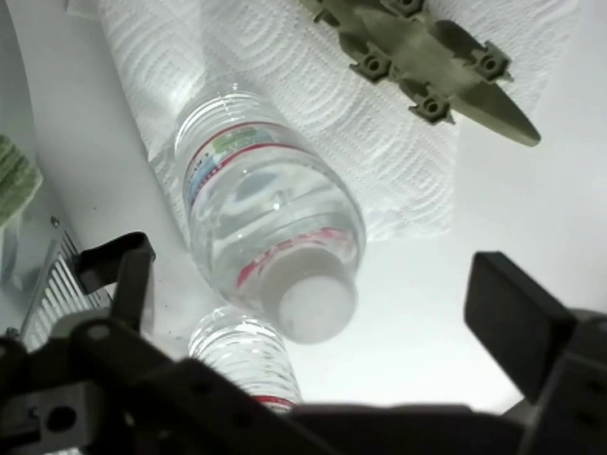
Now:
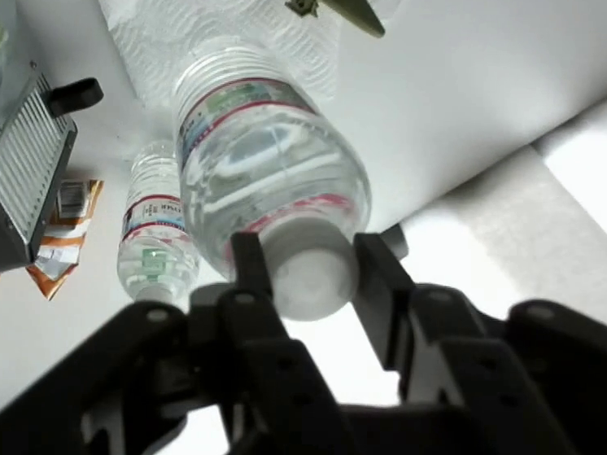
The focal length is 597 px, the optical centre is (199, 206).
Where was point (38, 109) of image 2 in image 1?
[67, 285]
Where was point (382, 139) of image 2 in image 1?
hidden
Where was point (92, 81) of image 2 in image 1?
[138, 237]
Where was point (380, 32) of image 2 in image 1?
[533, 139]
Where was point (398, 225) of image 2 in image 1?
hidden
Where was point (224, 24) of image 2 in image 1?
[308, 145]
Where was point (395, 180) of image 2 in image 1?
hidden
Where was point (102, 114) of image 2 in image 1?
hidden
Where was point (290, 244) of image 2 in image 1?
moved
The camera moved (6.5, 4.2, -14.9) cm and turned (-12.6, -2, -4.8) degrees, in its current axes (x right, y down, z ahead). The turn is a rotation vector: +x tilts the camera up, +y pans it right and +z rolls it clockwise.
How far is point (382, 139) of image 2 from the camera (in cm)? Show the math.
Same point in image 1: hidden, so can't triangulate
Estimated depth: about 57.3 cm
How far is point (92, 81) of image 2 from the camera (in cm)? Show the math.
Same point in image 1: (138, 237)
Lens distortion: small
With the camera's turn undone = (138, 237) rotated by (12.6, 2, 4.8) degrees = (162, 101)
Parallax in x = 162 - 92 = 70 px
Pixels from centre = 162 - 199 = -37 px
Depth = (focal length * move right - pixels from centre * move ahead) / parallax = (597 * 6.5 - (-37) * (-14.9)) / 70 = (3880.5 - 551.3) / 70 = 3329.2 / 70 = 47.6 cm
